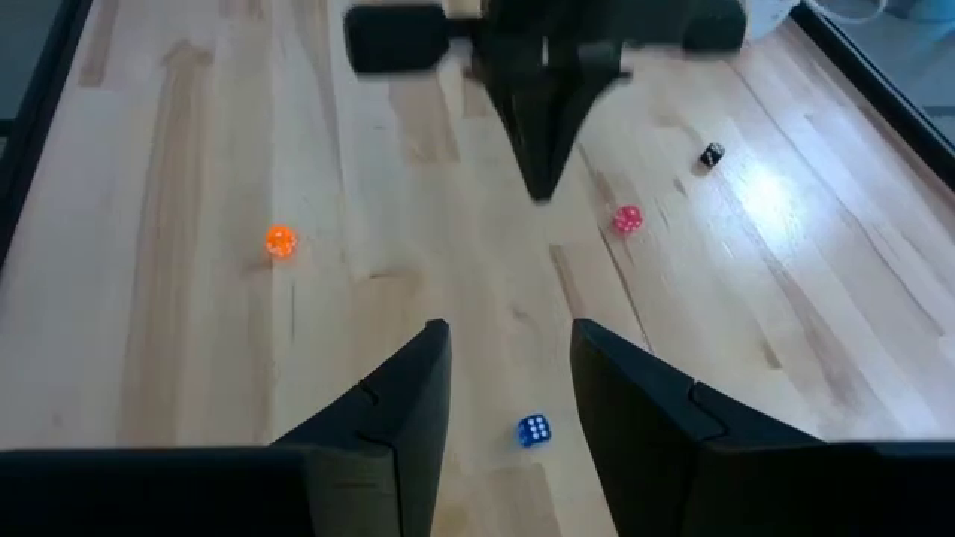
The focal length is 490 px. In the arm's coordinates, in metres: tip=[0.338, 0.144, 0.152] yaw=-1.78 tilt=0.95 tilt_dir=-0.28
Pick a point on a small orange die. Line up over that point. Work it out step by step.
Small orange die: at (279, 237)
Spot straight below the gripper: (466, 481)
Offset right in the image ≈ -0.115 m
Offset up in the image ≈ 0.130 m
Image right, in the arm's axes = (cos(yaw), sin(yaw)) = (cos(-1.78), sin(-1.78)) = (-0.208, -0.978)
Image up, in the arm's axes = (-sin(yaw), cos(yaw)) = (0.978, -0.208)
Move = offset right · image right + offset up · image up = -0.115 · (-0.208, -0.978) + 0.130 · (0.978, -0.208) = (0.151, 0.085) m
Target = tip + move = (0.338, 0.144) + (0.151, 0.085) = (0.489, 0.229) m
Length of the move = √(0.151² + 0.085²) = 0.173 m
Lined up already (within 0.02 m)? 0.173 ≥ 0.02, so no
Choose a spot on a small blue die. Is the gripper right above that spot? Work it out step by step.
Small blue die: at (531, 425)
Spot straight below the gripper: (466, 481)
Offset right in the image ≈ 0.033 m
Offset up in the image ≈ 0.025 m
Image right, in the arm's axes = (cos(yaw), sin(yaw)) = (cos(-1.78), sin(-1.78)) = (-0.208, -0.978)
Image up, in the arm's axes = (-sin(yaw), cos(yaw)) = (0.978, -0.208)
Move = offset right · image right + offset up · image up = 0.033 · (-0.208, -0.978) + 0.025 · (0.978, -0.208) = (0.018, -0.037) m
Target = tip + move = (0.338, 0.144) + (0.018, -0.037) = (0.356, 0.107) m
Length of the move = √(0.018² + (-0.037)²) = 0.041 m
Lined up (within 0.02 m)? 0.041 ≥ 0.02, so no
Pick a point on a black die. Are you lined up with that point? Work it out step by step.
Black die: at (714, 151)
Spot straight below the gripper: (466, 481)
Offset right in the image ≈ 0.202 m
Offset up in the image ≈ 0.253 m
Image right, in the arm's axes = (cos(yaw), sin(yaw)) = (cos(-1.78), sin(-1.78)) = (-0.208, -0.978)
Image up, in the arm's axes = (-sin(yaw), cos(yaw)) = (0.978, -0.208)
Move = offset right · image right + offset up · image up = 0.202 · (-0.208, -0.978) + 0.253 · (0.978, -0.208) = (0.205, -0.250) m
Target = tip + move = (0.338, 0.144) + (0.205, -0.250) = (0.543, -0.106) m
Length of the move = √(0.205² + (-0.250)²) = 0.323 m
Lined up (within 0.02 m)? 0.323 ≥ 0.02, so no
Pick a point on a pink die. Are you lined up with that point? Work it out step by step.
Pink die: at (628, 218)
Spot straight below the gripper: (466, 481)
Offset right in the image ≈ 0.113 m
Offset up in the image ≈ 0.174 m
Image right, in the arm's axes = (cos(yaw), sin(yaw)) = (cos(-1.78), sin(-1.78)) = (-0.208, -0.978)
Image up, in the arm's axes = (-sin(yaw), cos(yaw)) = (0.978, -0.208)
Move = offset right · image right + offset up · image up = 0.113 · (-0.208, -0.978) + 0.174 · (0.978, -0.208) = (0.147, -0.147) m
Target = tip + move = (0.338, 0.144) + (0.147, -0.147) = (0.485, -0.003) m
Length of the move = √(0.147² + (-0.147)²) = 0.208 m
Lined up (within 0.02 m)? 0.208 ≥ 0.02, so no
